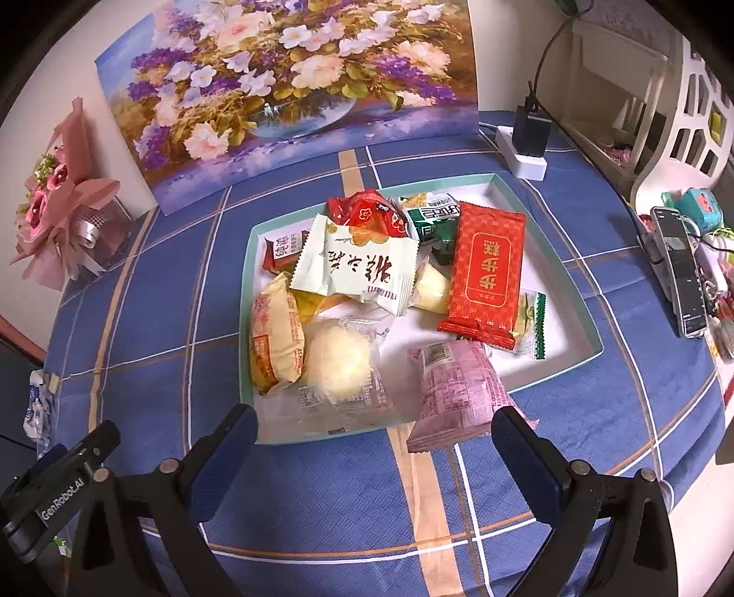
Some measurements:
**Question:** Please report the distance between the lens and the white packet at column 356, row 267.
a. 0.094 meters
b. 0.203 meters
**Answer:** b

**Question:** How far away from the viewer does the spot at column 188, row 307 sit?
a. 0.294 meters
b. 0.589 meters
c. 1.181 meters
**Answer:** a

**Question:** Report the depth value at the spot at column 276, row 188.
a. 0.755 meters
b. 0.371 meters
**Answer:** b

**Question:** Give the depth of the spot at column 402, row 349 relative to the camera.
a. 0.417 meters
b. 0.231 meters
**Answer:** b

**Question:** Which is further off, the spot at column 352, row 342 or the spot at column 435, row 244?
a. the spot at column 435, row 244
b. the spot at column 352, row 342
**Answer:** a

